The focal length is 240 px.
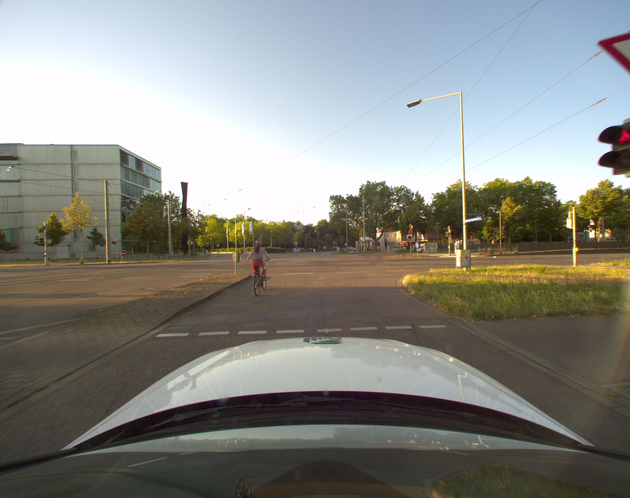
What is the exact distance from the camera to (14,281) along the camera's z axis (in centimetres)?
1196

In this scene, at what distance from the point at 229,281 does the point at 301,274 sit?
4041 mm

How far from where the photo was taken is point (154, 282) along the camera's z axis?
36.1 feet

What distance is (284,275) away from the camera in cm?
1273

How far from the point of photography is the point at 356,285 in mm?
9211

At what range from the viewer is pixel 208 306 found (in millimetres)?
6136

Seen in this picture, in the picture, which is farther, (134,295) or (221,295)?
(134,295)

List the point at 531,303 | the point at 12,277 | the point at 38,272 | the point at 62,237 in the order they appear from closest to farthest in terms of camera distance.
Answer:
the point at 531,303 → the point at 12,277 → the point at 38,272 → the point at 62,237

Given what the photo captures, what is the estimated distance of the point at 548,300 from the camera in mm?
5647

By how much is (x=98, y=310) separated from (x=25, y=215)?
3158 inches

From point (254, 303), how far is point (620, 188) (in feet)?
128

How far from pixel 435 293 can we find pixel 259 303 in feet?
16.7

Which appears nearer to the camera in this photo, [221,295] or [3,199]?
[221,295]

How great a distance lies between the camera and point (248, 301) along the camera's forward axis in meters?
6.66

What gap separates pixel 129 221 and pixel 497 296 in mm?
59281

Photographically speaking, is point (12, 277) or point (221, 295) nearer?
point (221, 295)

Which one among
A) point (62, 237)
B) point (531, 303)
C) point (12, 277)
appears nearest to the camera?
point (531, 303)

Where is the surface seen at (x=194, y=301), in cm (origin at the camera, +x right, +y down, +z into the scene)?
(-328, 139, 618)

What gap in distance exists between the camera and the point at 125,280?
12.1 m

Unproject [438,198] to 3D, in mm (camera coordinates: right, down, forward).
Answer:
(30553, -12575, 60711)

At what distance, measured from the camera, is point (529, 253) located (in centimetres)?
2478

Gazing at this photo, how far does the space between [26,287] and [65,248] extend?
64.1 metres

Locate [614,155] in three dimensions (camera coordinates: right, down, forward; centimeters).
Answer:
(329, -102, 263)
